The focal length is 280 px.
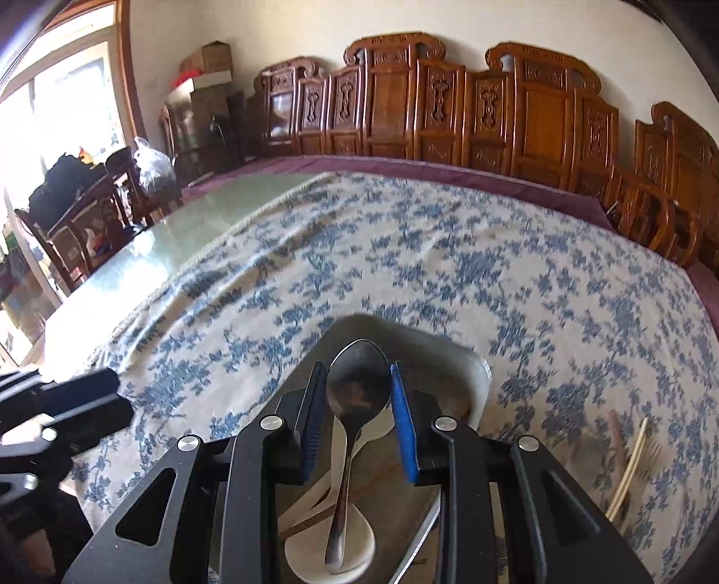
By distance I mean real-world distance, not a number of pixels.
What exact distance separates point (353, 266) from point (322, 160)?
1.127m

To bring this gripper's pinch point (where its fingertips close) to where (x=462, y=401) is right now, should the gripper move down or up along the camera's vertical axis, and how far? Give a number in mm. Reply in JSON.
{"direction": "down", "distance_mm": 41}

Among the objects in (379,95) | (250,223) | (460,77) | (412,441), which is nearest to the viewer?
(412,441)

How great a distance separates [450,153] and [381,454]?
1.209 metres

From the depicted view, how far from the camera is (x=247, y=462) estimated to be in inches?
2.39

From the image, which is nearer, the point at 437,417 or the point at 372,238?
the point at 437,417

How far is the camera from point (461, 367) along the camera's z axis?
0.614ft

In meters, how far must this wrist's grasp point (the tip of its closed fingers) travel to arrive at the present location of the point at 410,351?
0.088

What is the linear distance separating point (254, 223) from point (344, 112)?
108.5 centimetres

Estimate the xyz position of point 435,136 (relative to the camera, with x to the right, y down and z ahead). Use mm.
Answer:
(343, -735, 1029)

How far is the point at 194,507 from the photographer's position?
46mm

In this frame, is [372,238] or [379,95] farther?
[379,95]

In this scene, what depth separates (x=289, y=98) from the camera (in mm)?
1271

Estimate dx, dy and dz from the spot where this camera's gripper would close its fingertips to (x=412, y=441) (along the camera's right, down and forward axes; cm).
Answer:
(1.5, 0.4, -5.6)

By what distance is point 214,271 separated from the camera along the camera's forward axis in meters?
0.377

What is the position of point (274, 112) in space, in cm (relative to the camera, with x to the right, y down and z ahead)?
(-51.5, -118.5, 136.0)

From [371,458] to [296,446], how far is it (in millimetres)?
130

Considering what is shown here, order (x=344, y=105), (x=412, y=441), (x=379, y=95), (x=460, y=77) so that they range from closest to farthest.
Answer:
(x=412, y=441)
(x=460, y=77)
(x=379, y=95)
(x=344, y=105)

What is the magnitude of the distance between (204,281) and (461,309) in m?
0.345

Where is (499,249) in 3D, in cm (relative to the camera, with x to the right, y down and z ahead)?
(20.4, -7.7, 35.7)

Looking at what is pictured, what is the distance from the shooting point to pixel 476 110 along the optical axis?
88.0cm

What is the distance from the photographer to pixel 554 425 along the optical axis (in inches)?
6.77

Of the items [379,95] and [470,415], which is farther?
[379,95]

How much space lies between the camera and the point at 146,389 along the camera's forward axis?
229 millimetres

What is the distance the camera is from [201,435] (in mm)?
196

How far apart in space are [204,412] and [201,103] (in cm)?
192.9

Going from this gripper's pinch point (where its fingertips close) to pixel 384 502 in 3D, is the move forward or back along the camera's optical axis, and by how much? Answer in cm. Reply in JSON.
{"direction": "forward", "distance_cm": 2.3}
